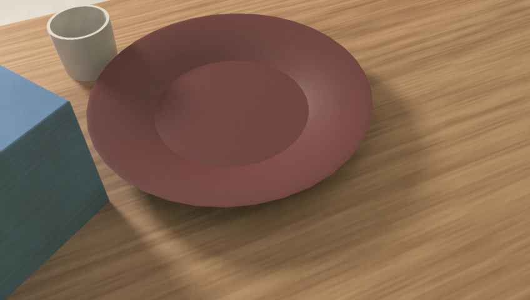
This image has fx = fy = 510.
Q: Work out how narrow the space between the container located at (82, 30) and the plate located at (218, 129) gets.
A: Around 0.7 cm
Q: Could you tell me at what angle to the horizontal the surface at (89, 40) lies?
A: Around 90 deg
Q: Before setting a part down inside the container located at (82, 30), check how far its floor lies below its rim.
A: Around 3.0 cm
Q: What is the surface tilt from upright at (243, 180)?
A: Around 71 deg
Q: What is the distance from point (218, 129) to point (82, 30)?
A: Around 12.8 cm
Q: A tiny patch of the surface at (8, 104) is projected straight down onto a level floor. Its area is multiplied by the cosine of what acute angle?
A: Around 0 deg
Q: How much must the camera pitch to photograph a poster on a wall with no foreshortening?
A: Around 48 deg
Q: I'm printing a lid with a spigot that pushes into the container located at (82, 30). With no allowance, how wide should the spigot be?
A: Around 3.5 cm
